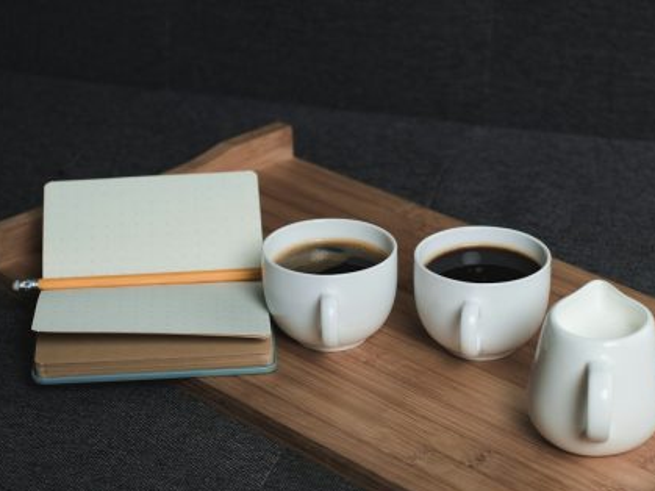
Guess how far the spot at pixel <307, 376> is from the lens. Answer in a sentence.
The camera's distance to the spot at pixel <307, 376> comes out to 1.3 m.

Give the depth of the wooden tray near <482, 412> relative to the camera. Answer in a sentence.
From the lens, the wooden tray near <482, 412> is about 1.3 m away.

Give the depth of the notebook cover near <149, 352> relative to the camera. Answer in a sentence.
From where the picture was taken, the notebook cover near <149, 352> is about 1.3 m away.

